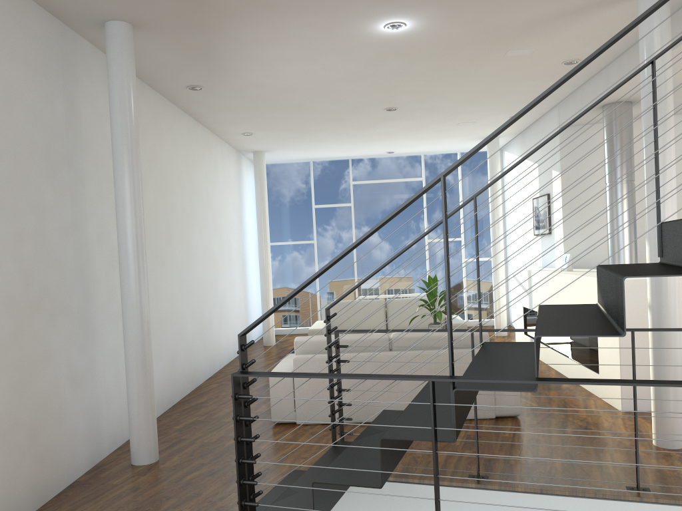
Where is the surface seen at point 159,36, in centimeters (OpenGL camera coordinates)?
(-104, 135, -340)

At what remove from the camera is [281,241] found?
831cm

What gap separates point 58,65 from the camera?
10.1ft

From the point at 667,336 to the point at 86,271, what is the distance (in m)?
3.12

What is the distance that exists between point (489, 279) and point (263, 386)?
14.0ft

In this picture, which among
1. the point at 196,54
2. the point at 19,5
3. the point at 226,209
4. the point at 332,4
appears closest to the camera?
the point at 19,5

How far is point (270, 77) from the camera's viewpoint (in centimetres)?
429

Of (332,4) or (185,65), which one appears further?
(185,65)

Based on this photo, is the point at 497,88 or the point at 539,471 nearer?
the point at 539,471

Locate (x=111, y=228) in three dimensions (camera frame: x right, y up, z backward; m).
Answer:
(-1.40, 0.26, -3.61)

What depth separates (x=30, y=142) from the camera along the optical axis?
2.79 meters

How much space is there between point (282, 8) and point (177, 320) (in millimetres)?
2604

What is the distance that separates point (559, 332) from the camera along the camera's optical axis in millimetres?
1787

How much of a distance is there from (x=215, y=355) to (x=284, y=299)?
3.97m

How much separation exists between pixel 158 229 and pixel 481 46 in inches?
103

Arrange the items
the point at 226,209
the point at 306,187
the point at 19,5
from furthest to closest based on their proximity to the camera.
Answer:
the point at 306,187, the point at 226,209, the point at 19,5

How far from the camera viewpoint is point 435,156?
817 centimetres

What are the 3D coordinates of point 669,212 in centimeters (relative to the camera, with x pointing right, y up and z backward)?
(168, 30, -302)

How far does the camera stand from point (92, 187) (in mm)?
3394

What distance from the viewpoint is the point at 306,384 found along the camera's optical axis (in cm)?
382

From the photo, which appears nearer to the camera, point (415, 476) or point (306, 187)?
point (415, 476)

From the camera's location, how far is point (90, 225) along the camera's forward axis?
3.34 metres

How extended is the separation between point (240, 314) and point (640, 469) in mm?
4880
